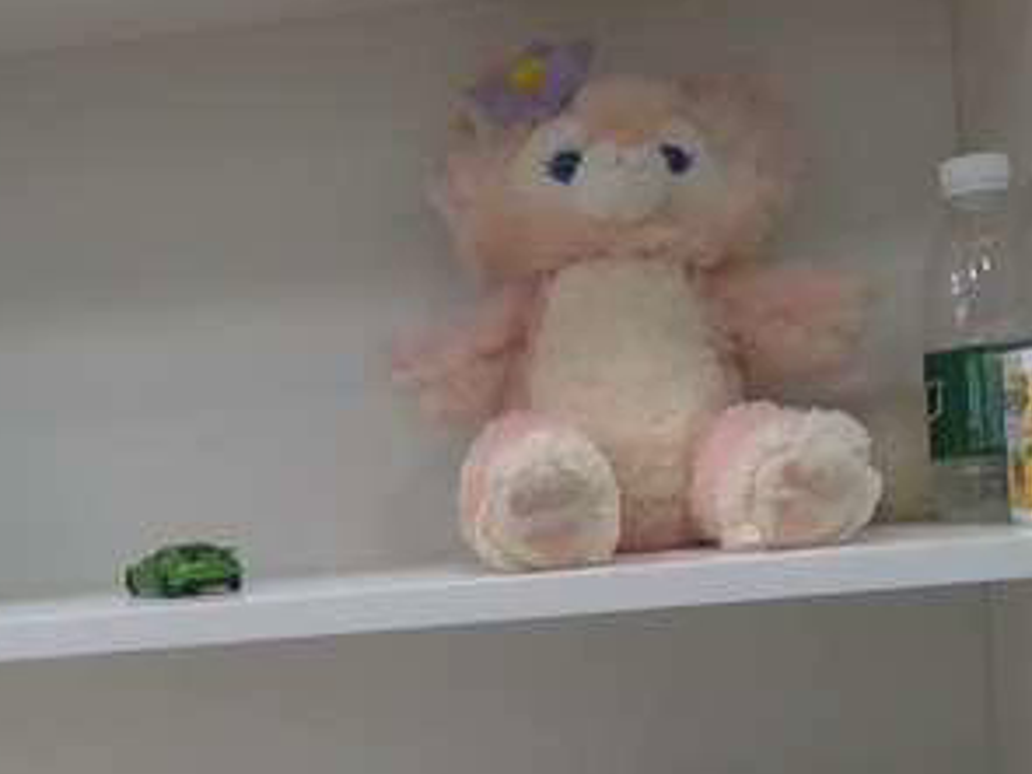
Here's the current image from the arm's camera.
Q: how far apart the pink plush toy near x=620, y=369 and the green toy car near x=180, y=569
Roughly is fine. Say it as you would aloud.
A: two hundred thirty-five millimetres
